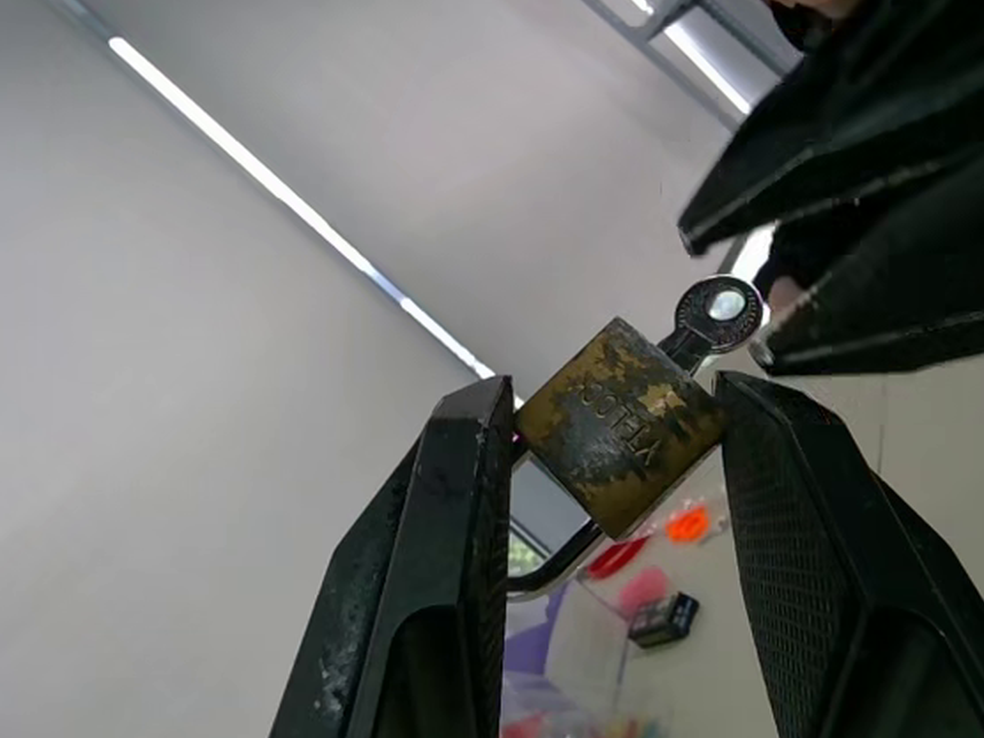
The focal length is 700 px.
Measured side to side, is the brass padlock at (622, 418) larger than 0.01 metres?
Yes.

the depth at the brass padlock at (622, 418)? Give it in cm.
Its depth is about 10 centimetres.

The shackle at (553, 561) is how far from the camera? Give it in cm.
11 centimetres from the camera.

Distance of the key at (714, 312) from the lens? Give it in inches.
The camera is 4 inches from the key at (714, 312).

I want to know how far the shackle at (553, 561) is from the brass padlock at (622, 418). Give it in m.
Roughly 0.03 metres in a straight line.

